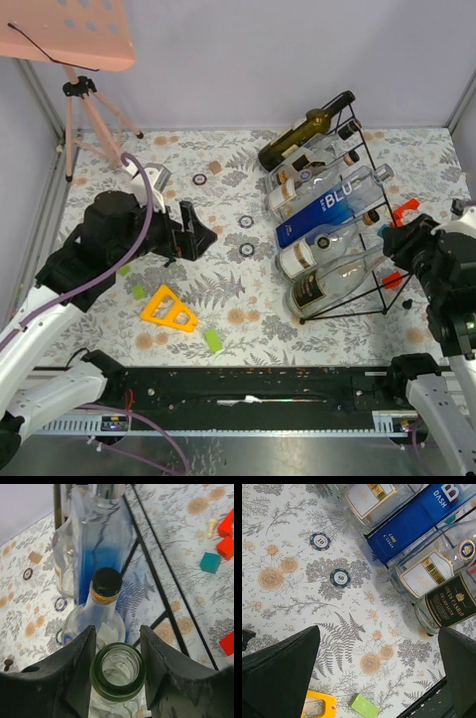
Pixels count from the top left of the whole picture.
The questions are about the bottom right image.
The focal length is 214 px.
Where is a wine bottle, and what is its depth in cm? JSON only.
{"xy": [468, 595], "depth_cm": 36.2}
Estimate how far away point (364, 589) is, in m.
0.439
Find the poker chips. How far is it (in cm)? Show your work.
Pixel: (340, 577)
Endpoints: (335, 569), (344, 587)
Apparent size = sqrt((344 - 335)**2 + (587 - 569)**2) = 20 px
Physical size ~ 3.9 cm
Depth = focal length * physical size / apparent size = 214 * 3.9 / 20 = 41.7 cm
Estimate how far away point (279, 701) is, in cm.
9.1
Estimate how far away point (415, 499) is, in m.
0.379
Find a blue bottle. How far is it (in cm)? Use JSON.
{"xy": [419, 516], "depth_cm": 38.2}
